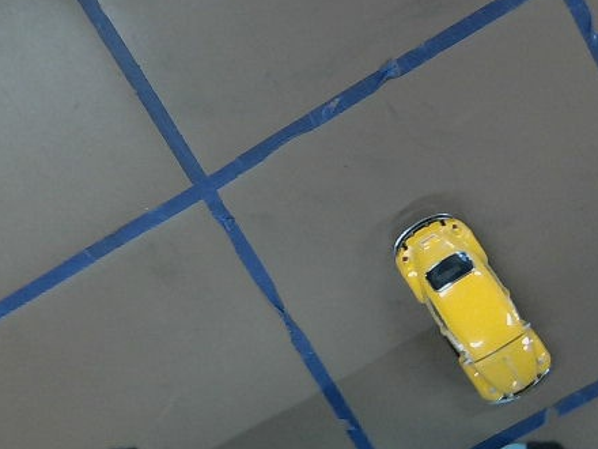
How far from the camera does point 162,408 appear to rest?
0.407 metres

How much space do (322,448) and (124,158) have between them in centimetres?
22.4

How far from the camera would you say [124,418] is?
1.341 feet

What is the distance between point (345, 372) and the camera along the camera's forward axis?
0.403 m

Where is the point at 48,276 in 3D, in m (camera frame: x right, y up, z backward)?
(-0.158, -0.033, -0.394)

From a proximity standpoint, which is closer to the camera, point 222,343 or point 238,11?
point 238,11

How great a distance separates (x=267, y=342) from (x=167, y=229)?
95 mm

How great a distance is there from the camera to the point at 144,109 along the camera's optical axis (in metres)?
0.377

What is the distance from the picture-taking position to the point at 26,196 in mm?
386

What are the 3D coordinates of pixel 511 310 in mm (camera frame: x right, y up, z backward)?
(121, -49, -362)

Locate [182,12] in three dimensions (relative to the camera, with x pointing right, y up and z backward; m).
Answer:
(-0.068, 0.123, -0.368)

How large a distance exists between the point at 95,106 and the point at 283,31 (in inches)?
4.73

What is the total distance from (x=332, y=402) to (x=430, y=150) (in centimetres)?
17.0

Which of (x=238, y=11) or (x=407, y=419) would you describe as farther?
(x=407, y=419)

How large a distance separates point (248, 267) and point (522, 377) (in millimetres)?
175

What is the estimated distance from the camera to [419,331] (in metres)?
0.400

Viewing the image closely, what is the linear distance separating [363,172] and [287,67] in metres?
0.077

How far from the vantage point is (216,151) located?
1.249ft

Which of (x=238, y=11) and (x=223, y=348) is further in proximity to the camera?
(x=223, y=348)

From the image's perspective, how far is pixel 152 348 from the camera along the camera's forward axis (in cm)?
40.1

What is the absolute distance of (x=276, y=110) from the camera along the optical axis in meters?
0.377
